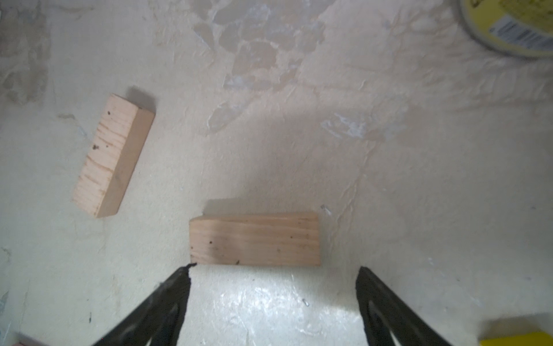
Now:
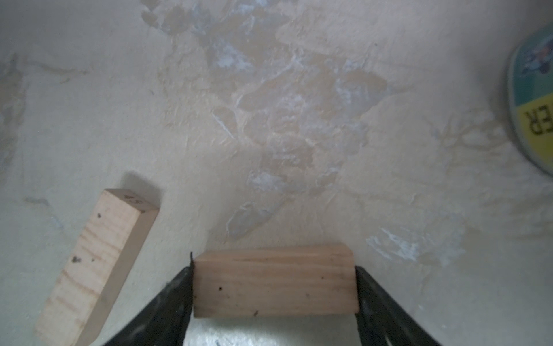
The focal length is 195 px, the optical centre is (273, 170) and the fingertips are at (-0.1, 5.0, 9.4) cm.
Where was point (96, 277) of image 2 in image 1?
[110, 158]
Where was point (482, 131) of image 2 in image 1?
[431, 16]
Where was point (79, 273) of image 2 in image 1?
[98, 156]
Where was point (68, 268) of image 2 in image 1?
[90, 153]
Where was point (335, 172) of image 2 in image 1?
[295, 69]
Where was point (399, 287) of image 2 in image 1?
[347, 160]
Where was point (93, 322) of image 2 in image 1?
[112, 194]
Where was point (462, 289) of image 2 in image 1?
[401, 158]
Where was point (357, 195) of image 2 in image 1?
[314, 87]
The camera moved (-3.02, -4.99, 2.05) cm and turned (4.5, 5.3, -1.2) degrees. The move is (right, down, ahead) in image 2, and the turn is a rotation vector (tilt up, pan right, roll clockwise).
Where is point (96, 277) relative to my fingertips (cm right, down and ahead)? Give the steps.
In image 1: (110, 158)
Lens distortion: small
Without the rotation = (110, 158) rotated by (-4.5, -5.3, 1.2) degrees = (77, 169)
Parallax in y = 169 - 277 = -108 px
Pixels from centre = 169 - 170 = -1 px
Depth = (focal length × move down - pixels from centre × move ahead) / parallax = (195 × (-4.99) - (-1) × 2.05) / (-108) = (-973.05 - (-2.05)) / (-108) = -971 / (-108) = 9.0 cm
Right of the camera ≈ -8.2 cm
Down from the camera ≈ 4.6 cm
Offset = (right, down, depth) - fingertips = (-8.2, 4.6, 9.0) - (-0.1, 5.0, 9.4) = (-8.1, -0.4, -0.4) cm
Between the fingers? no
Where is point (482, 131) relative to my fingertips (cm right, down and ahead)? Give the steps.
In image 1: (431, 16)
Lens distortion: small
Without the rotation = (431, 16) rotated by (-4.5, -5.3, 1.2) degrees = (399, 51)
Parallax in x = 399 - 482 = -83 px
Pixels from centre = 399 - 273 = 126 px
Depth = (focal length × move right - pixels from centre × move ahead) / parallax = (195 × (-3.02) - 126 × 2.05) / (-83) = (-588.9 - 258.3) / (-83) = -847.2 / (-83) = 10.2 cm
Right of the camera ≈ 11.0 cm
Down from the camera ≈ -1.9 cm
Offset = (right, down, depth) - fingertips = (11.0, -1.9, 10.2) - (-0.1, 5.0, 9.4) = (11.1, -6.9, 0.8) cm
Between the fingers? no
